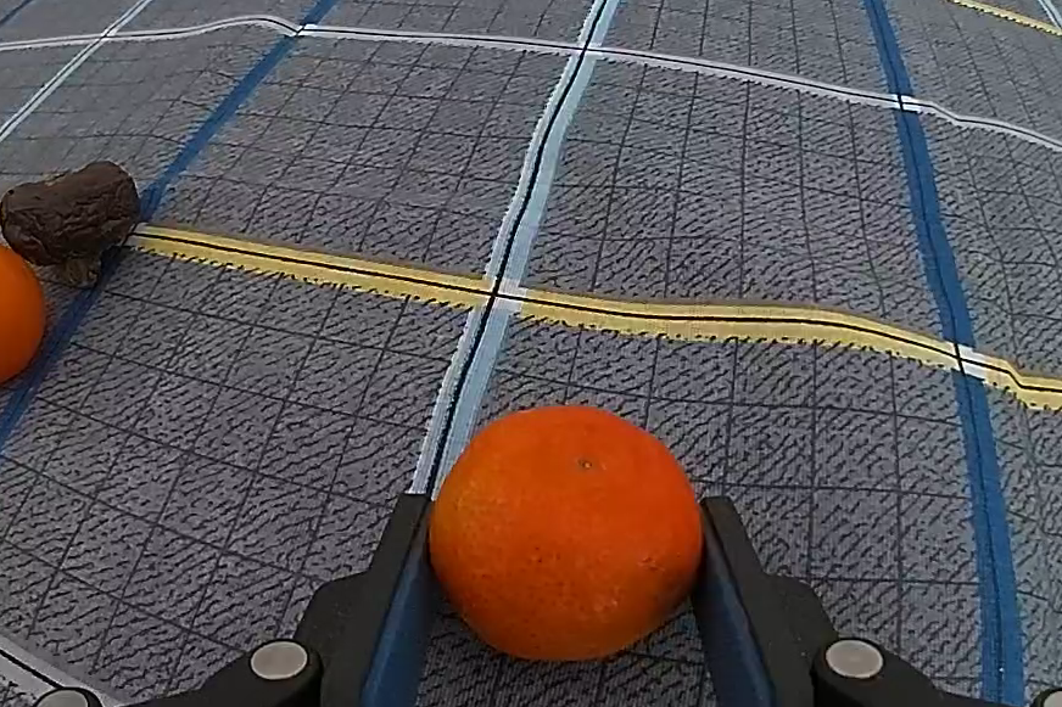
If the blue-grey plaid cloth at column 812, row 257 were picked up and set down at the brown fruit at column 70, row 229, it would have traveled across the image to the left.
In this photo, the way the orange at column 565, row 549 must go, left or right, to reach the brown fruit at column 70, row 229 is left.
Pushing the orange at column 565, row 549 to the blue-grey plaid cloth at column 812, row 257 moves it, in depth from the camera, farther
